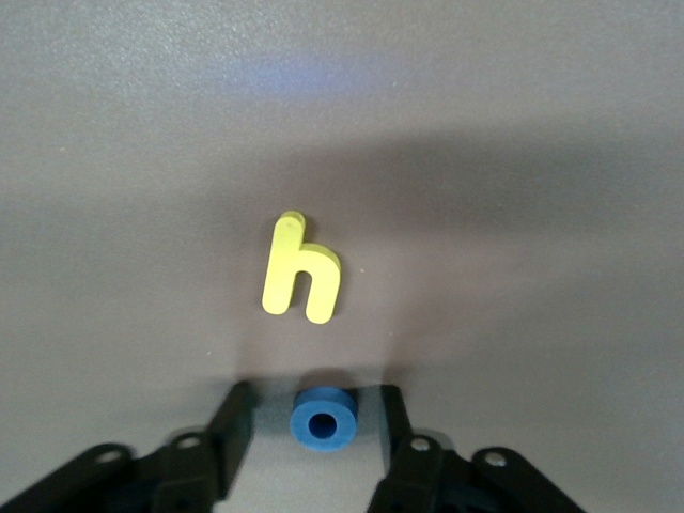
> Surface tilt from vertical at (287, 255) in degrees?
about 89 deg
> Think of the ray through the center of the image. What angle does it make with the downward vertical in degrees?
about 20 deg
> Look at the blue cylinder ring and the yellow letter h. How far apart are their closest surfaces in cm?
about 3 cm
